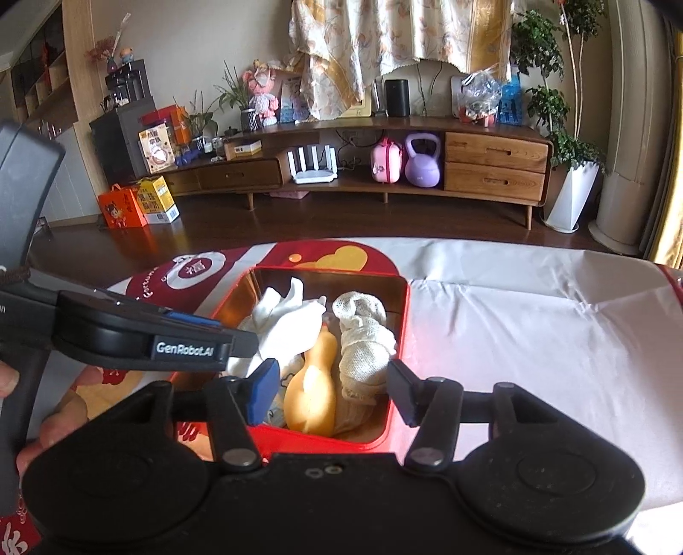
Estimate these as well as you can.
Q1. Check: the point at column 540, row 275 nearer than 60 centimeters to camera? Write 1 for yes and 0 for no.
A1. 1

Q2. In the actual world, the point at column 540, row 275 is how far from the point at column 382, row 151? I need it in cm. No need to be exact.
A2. 123 centimeters

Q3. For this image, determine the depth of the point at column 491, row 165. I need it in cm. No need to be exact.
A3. 125 centimeters

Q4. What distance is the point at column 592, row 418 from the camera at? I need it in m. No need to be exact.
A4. 0.21 meters

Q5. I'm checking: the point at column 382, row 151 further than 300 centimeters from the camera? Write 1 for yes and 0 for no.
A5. 0

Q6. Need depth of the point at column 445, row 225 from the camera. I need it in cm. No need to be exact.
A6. 147 centimeters

